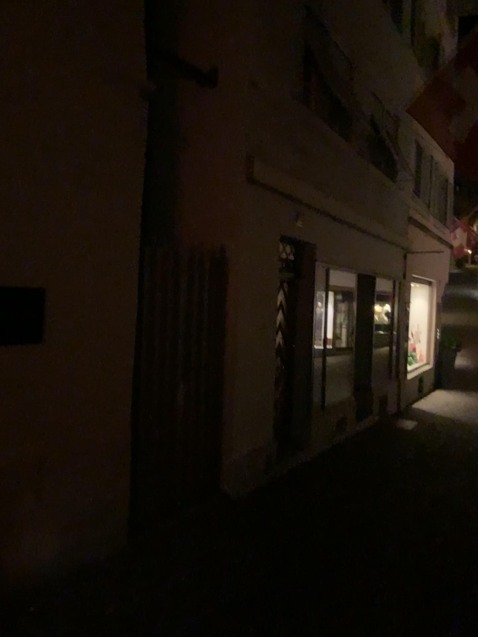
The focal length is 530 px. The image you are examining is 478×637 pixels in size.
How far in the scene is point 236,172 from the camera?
465 centimetres

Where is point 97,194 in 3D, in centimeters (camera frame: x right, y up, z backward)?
(-85, 71, -319)

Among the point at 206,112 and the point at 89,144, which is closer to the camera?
the point at 89,144

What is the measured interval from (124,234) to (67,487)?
1591mm

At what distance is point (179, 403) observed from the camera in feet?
13.6

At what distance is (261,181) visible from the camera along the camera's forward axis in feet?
15.5

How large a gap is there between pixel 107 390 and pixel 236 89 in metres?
2.87

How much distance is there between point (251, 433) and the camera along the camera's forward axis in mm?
4930

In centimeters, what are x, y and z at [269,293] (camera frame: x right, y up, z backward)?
(29, 17, -498)

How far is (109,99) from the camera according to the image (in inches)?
127

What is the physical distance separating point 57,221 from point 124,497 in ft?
6.09

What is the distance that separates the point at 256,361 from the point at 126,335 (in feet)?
5.63

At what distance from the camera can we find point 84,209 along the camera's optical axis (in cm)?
312

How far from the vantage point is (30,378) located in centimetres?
288

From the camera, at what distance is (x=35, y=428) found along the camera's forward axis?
2.93 metres

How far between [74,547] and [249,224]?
2.88m

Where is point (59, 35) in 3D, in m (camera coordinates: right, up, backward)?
(-0.96, 1.49, -2.87)

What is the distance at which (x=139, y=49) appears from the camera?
11.2ft

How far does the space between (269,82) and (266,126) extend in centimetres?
39
